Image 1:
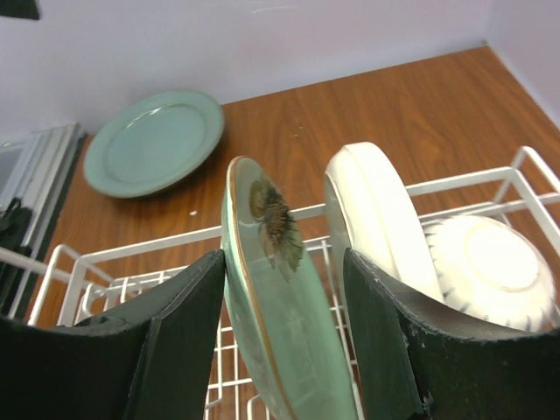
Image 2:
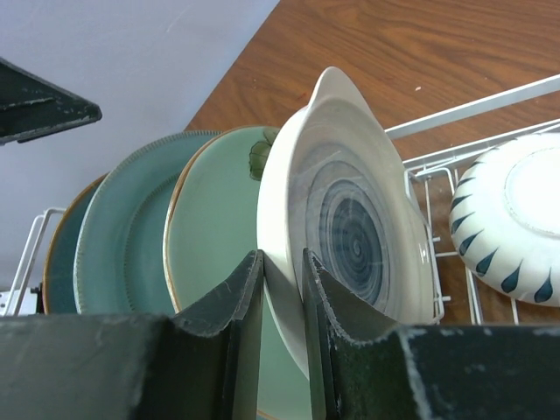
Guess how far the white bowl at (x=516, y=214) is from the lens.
19.5 cm

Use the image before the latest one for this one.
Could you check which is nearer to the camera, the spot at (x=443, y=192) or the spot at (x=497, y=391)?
the spot at (x=497, y=391)

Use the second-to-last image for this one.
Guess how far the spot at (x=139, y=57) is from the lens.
55.0 cm

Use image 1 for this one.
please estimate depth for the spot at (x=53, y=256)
28.8 cm

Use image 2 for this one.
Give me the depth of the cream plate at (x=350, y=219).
21.7 cm

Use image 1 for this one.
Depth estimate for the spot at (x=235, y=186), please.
15.5 cm

